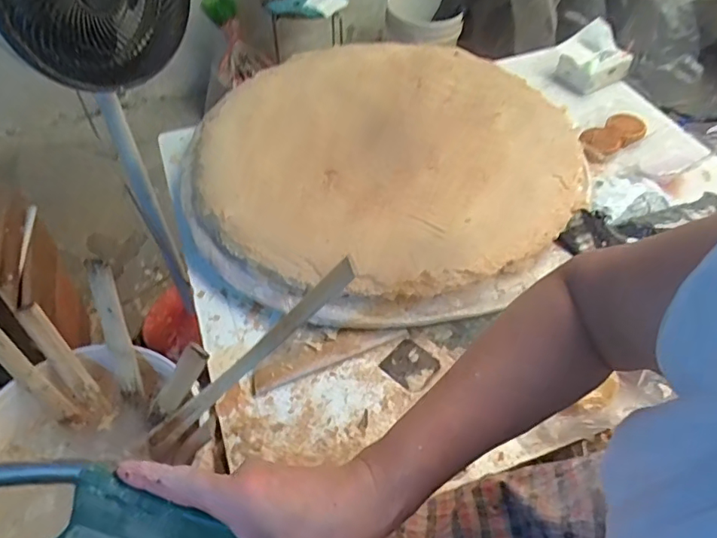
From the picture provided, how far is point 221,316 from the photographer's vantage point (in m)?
0.761

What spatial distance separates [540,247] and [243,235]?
1.405 ft

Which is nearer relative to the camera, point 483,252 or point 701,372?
point 701,372

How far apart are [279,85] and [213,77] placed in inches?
49.59

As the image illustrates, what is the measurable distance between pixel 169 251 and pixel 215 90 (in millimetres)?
1171

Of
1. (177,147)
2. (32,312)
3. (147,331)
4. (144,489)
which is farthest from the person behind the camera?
(147,331)

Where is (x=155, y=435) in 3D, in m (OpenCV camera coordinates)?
(-0.258, 0.212, 0.676)

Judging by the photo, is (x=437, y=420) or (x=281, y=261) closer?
(x=437, y=420)

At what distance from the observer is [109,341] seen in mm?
696

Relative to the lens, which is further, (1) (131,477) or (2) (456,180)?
(2) (456,180)

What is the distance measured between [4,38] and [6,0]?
0.169ft

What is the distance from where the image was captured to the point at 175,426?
66.5 centimetres

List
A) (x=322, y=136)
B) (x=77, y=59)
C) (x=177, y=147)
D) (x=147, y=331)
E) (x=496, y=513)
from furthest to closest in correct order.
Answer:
(x=147, y=331) → (x=177, y=147) → (x=322, y=136) → (x=77, y=59) → (x=496, y=513)

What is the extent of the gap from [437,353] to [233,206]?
370 millimetres

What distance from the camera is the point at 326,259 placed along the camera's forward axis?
0.735 m

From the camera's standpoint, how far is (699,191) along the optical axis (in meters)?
0.923

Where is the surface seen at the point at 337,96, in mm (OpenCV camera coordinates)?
(-38, -320, 990)

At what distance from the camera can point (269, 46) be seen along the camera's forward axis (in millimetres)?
2097

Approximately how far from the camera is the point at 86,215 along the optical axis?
1718 millimetres

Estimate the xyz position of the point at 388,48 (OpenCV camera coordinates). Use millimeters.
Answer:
(61, -453, 1094)

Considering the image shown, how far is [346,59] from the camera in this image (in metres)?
1.054

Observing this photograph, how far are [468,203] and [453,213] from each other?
30mm

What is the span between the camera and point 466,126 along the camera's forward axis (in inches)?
36.53
